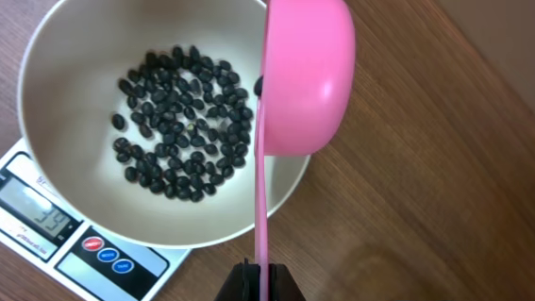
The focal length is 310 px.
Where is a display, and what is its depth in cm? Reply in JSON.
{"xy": [17, 195], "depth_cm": 22.4}
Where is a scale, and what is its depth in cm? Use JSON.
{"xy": [114, 271], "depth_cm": 23.8}
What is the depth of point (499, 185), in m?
0.375
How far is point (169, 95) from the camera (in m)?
0.237
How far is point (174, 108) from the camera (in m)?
0.237
